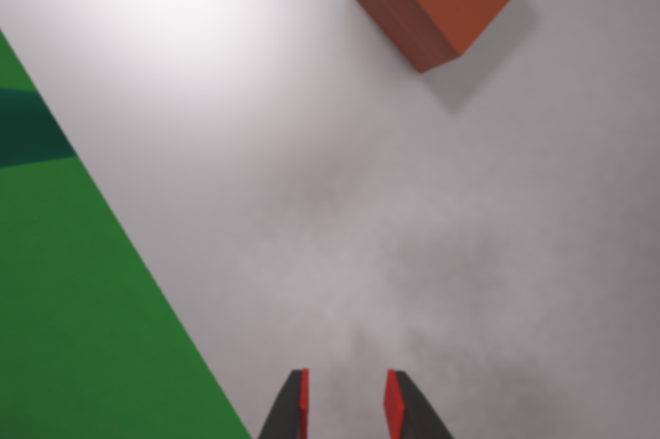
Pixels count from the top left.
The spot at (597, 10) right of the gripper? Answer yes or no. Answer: yes
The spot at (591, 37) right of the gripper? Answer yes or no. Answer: yes
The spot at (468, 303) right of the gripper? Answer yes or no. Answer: yes
